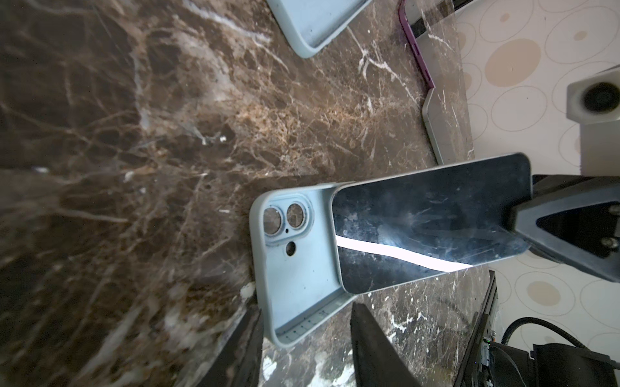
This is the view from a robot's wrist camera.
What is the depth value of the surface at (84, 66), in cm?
Around 7.3cm.

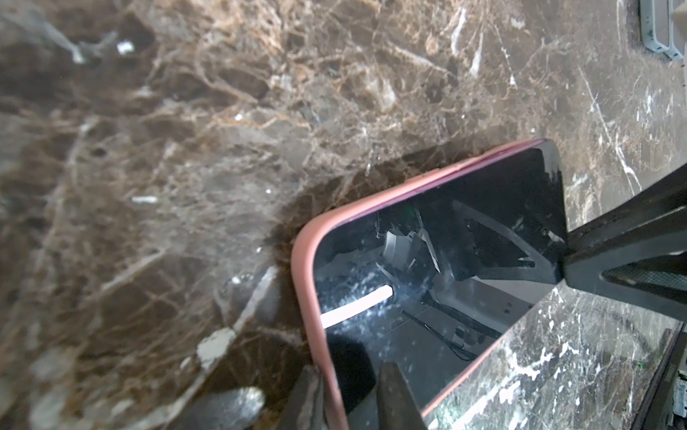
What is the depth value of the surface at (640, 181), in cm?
Around 30.8cm.

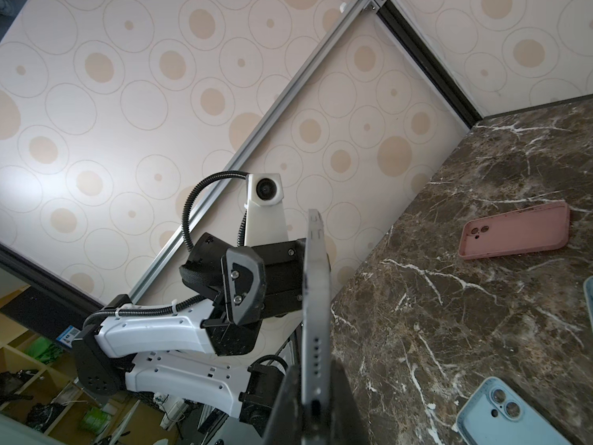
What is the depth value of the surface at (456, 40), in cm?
Around 58.5cm.

